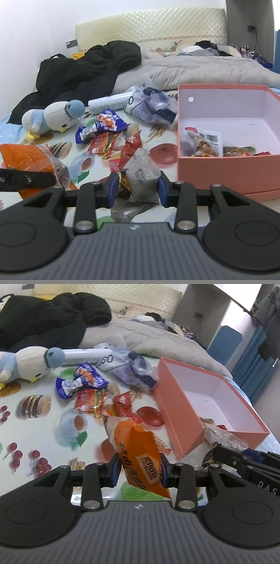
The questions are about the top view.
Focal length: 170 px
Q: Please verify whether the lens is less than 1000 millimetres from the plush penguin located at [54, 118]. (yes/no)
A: Yes
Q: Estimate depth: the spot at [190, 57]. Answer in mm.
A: 1028
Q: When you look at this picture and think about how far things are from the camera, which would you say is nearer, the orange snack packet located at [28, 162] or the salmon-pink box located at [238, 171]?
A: orange snack packet
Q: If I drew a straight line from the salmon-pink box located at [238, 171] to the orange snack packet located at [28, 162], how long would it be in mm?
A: 274
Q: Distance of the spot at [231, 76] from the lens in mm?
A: 705
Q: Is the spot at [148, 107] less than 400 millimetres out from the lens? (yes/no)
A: No
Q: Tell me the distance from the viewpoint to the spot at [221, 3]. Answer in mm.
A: 1386
